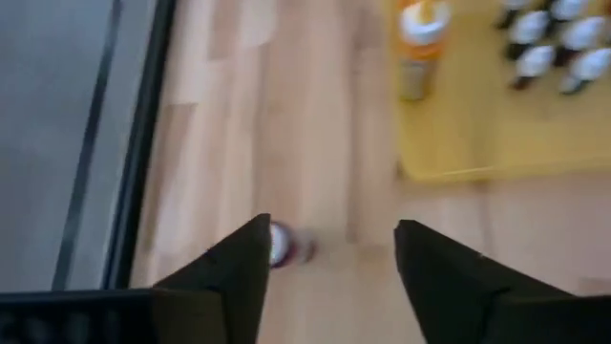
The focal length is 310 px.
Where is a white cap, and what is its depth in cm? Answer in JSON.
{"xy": [421, 33], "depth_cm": 20.9}
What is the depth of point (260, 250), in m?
0.086
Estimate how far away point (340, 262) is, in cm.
28.1
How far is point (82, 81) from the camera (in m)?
0.402
